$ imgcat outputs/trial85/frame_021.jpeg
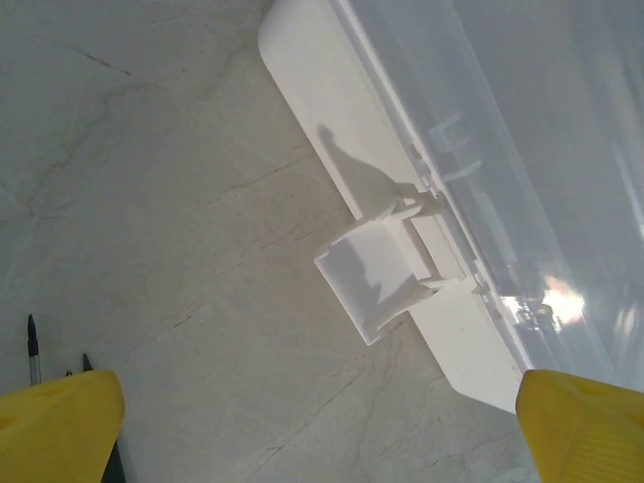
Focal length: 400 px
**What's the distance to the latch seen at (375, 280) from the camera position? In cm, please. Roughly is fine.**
The depth is 18 cm.

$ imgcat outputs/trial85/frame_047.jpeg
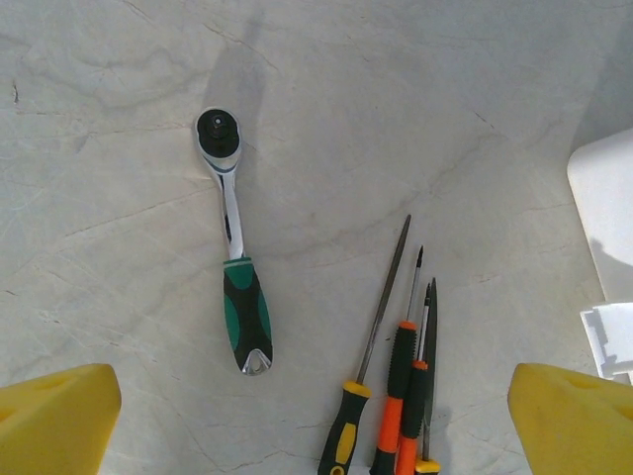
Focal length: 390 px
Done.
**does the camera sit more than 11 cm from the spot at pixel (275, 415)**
yep

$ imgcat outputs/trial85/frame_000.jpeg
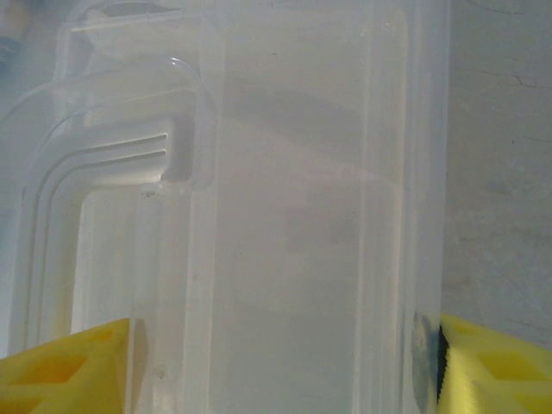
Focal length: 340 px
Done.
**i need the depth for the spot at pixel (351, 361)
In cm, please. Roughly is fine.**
About 19 cm.

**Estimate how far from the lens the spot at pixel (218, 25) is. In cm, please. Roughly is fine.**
Somewhere near 23 cm.

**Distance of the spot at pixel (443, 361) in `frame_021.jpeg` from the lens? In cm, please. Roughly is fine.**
Roughly 24 cm.

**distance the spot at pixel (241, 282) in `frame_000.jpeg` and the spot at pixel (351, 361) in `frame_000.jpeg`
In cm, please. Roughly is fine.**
Somewhere around 8 cm.

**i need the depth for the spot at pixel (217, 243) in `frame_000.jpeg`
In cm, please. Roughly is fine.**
That's 22 cm.

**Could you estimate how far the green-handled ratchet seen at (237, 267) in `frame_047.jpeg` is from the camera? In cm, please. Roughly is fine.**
It's 22 cm away.

